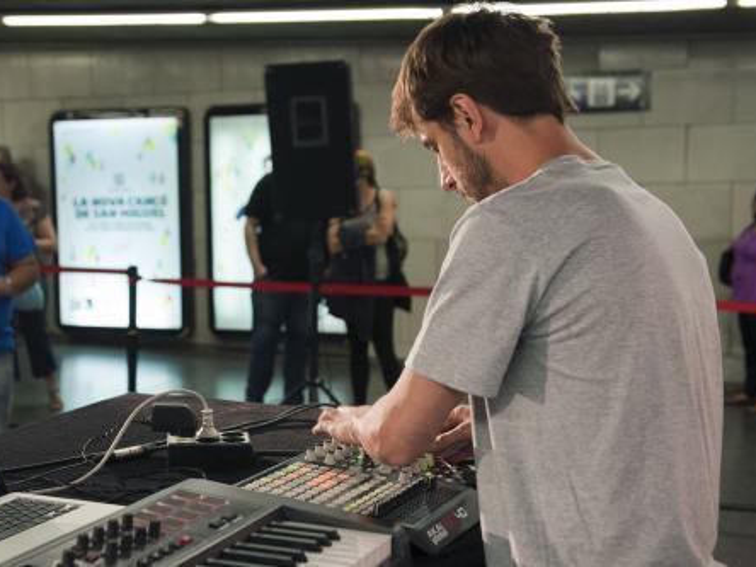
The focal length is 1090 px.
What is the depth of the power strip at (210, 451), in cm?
194.0
